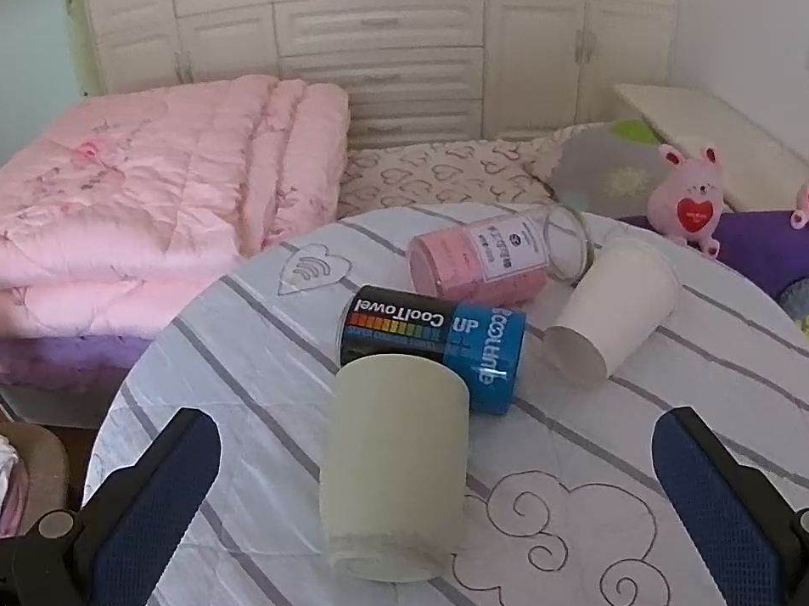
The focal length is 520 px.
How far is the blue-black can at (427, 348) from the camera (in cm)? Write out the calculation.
Real span: about 10.6 cm
Edges: (341, 334), (518, 364)
Span in pixels = sqrt((518 - 341)^2 + (364 - 334)^2) = 180 px
Distance = focal length * real span / span in pixels = 520 * 10.6 / 180 = 30.6 cm
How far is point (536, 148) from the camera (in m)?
1.611
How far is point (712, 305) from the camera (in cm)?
39.3
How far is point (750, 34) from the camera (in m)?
1.338
